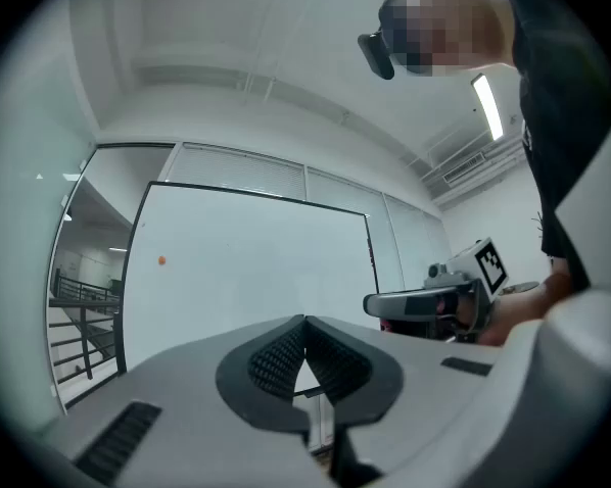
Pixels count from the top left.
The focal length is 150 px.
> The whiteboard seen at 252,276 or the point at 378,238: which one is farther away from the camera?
The point at 378,238.
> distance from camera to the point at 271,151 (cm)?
Approx. 126.1cm.
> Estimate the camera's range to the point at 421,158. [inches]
Approx. 93.3in.
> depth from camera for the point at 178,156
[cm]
Approx. 89.0cm.
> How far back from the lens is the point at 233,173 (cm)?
Approx. 107.1cm.
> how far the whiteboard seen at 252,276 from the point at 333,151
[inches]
Approx. 68.4in.
